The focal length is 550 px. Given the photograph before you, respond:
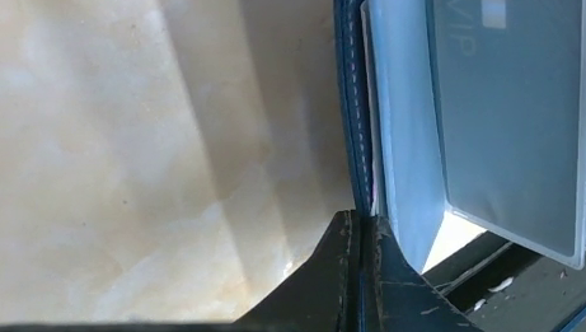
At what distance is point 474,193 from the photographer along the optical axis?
185 millimetres

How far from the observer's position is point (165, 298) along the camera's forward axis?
168mm

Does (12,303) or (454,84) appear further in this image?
(454,84)

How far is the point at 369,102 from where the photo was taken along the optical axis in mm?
142

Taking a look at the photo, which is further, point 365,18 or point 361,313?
point 365,18

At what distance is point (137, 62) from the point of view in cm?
14.5

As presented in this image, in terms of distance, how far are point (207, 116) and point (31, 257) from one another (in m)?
0.057

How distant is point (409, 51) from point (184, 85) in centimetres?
6.5

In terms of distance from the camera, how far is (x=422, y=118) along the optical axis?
173 mm

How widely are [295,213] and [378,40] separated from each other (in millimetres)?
69

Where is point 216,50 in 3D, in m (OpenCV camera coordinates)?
(-0.020, -0.032, 0.154)

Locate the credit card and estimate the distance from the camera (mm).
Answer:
[511,94], 157 mm

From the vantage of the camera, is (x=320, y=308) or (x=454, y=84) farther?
(x=454, y=84)

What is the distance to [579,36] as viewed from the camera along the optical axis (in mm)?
133

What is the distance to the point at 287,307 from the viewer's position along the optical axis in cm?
8.5

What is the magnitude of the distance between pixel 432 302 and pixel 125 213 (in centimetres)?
9.7

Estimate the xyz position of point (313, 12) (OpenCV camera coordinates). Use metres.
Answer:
(0.007, -0.046, 0.166)

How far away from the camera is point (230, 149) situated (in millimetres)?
165
